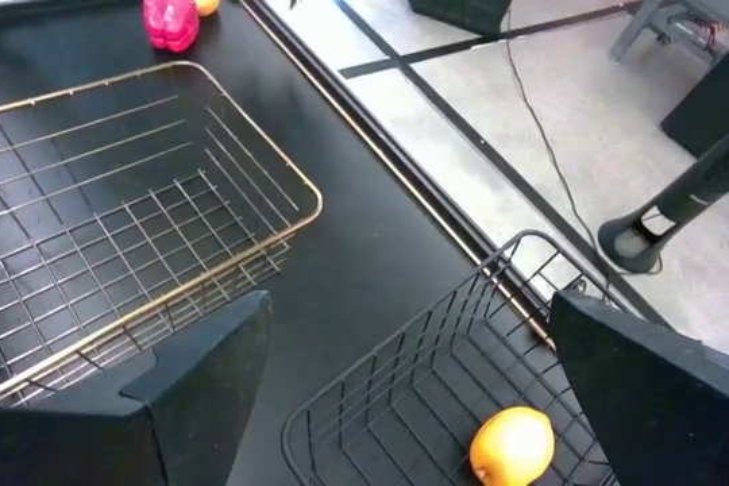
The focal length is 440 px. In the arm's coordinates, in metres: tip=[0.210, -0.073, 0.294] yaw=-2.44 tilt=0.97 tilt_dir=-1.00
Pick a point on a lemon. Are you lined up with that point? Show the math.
Lemon: at (513, 439)
Where the gripper would land if it went straight down: (325, 474)
Error right in the picture ≈ 0.146 m
Error up in the picture ≈ 0.023 m
Picture right, in the arm's axes = (cos(yaw), sin(yaw)) = (cos(-2.44), sin(-2.44)) = (-0.764, -0.645)
Picture up, in the arm's axes = (-sin(yaw), cos(yaw)) = (0.645, -0.764)
Move = error right × picture right + error up × picture up = 0.146 × (-0.764, -0.645) + 0.023 × (0.645, -0.764) = (-0.097, -0.112) m
Goal = tip + move = (0.210, -0.073) + (-0.097, -0.112) = (0.113, -0.185) m
Distance to move = √((-0.097)² + (-0.112)²) = 0.148 m
Lined up (within 0.02 m)? 0.148 ≥ 0.02, so no
